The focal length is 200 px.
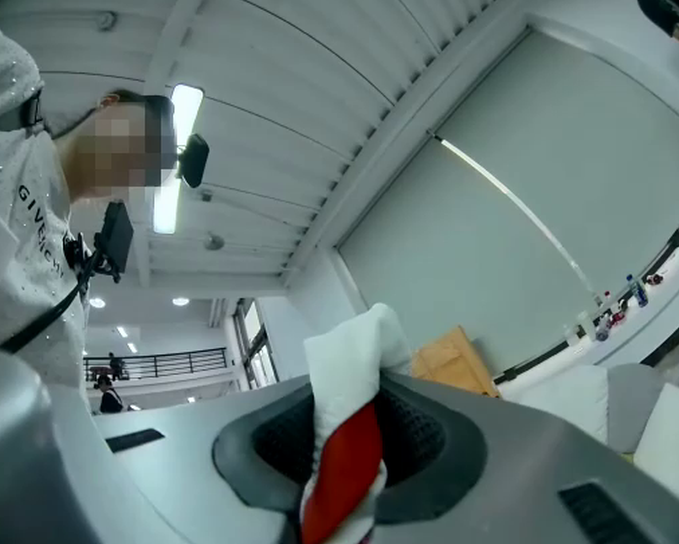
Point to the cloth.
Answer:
(345, 376)

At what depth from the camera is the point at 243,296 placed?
3021 mm

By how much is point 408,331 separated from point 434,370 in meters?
0.542

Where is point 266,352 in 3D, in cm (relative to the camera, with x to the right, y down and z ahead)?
(-193.1, 210.7, 499.2)

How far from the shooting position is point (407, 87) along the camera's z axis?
1.642 m

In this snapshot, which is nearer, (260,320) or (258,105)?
(258,105)

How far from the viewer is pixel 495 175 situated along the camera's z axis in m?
1.372

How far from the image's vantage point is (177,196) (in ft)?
4.427

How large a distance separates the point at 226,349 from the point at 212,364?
753mm

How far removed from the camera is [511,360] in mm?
1236

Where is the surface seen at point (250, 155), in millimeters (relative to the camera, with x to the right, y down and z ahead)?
(-864, -1114, 1712)

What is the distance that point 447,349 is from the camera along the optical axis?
56.17 inches

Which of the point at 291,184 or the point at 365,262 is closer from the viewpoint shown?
the point at 291,184

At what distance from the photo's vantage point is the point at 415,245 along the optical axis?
1974 millimetres

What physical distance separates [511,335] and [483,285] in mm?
470

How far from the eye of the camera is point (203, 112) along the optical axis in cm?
121.9

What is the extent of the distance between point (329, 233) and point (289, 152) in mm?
1147

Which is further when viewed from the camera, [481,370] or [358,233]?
[358,233]
